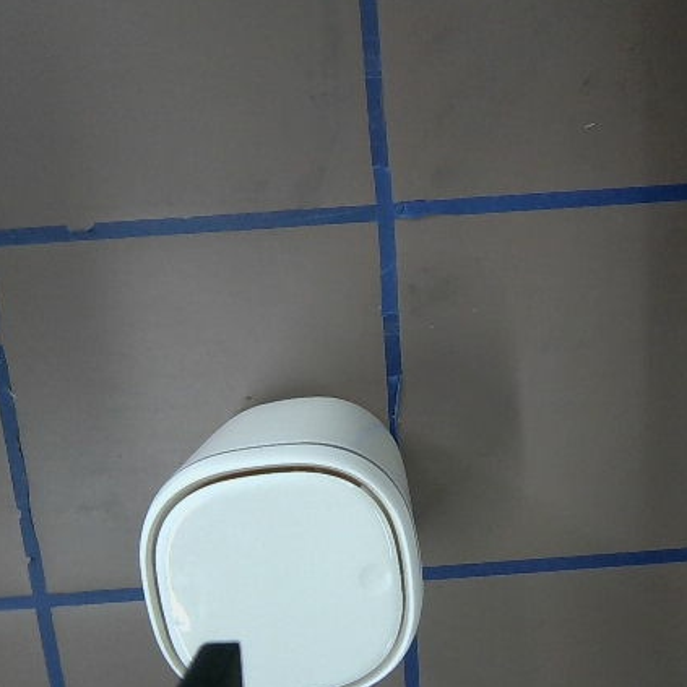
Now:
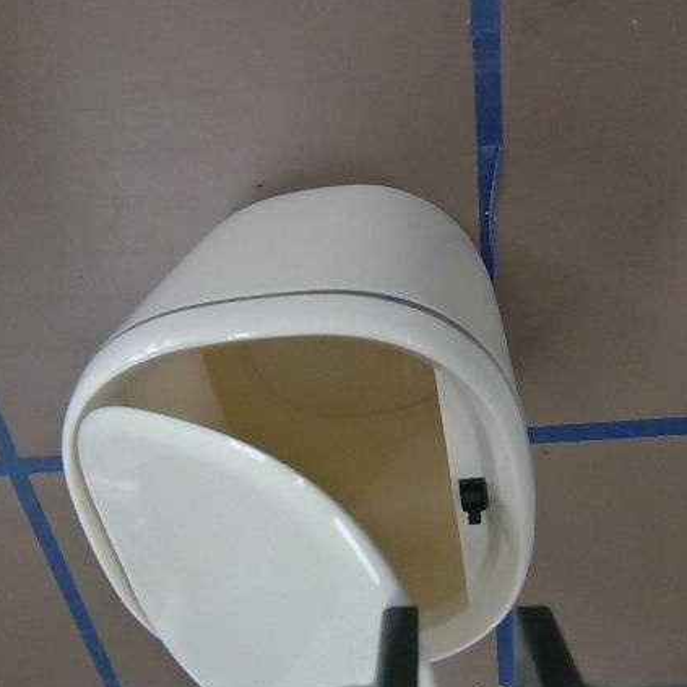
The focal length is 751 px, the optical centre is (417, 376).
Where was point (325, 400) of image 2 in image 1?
hidden
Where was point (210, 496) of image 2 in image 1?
[221, 568]
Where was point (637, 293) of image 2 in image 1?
[494, 469]
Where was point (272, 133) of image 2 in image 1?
[260, 366]
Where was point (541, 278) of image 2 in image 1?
[431, 459]
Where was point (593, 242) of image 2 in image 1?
[463, 436]
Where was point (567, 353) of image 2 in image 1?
[451, 511]
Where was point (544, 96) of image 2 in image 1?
[427, 348]
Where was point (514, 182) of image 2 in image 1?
[411, 398]
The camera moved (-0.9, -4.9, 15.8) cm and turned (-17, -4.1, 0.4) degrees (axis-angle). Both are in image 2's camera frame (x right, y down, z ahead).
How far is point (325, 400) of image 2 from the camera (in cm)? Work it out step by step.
Same point in image 1: hidden, so can't triangulate
Estimated depth ≈ 34.4 cm
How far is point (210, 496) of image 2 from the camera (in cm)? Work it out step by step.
Same point in image 1: (221, 568)
Lens distortion: small
Without the rotation = (221, 568) rotated by (17, 4.1, -0.4) degrees = (283, 341)
Disparity in y = 341 - 496 = -155 px
Pixels from centre = 341 - 376 = -35 px
Depth = (focal length * move down - pixels from centre * move ahead) / disparity = (751 * (-4.9) - (-35) * 15.8) / (-155) = (-3679.9 - (-553)) / (-155) = -3126.9 / (-155) = 20.2 cm
